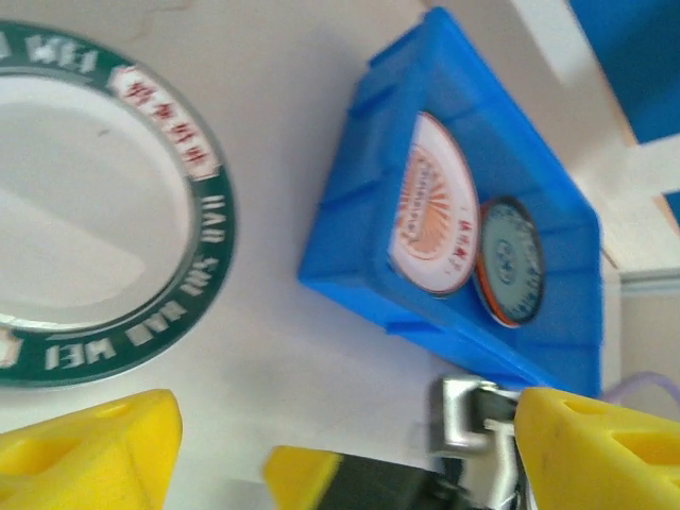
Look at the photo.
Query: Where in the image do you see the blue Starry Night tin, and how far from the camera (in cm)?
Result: No blue Starry Night tin in this image
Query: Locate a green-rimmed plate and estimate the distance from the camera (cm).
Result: (102, 203), 22.9 cm
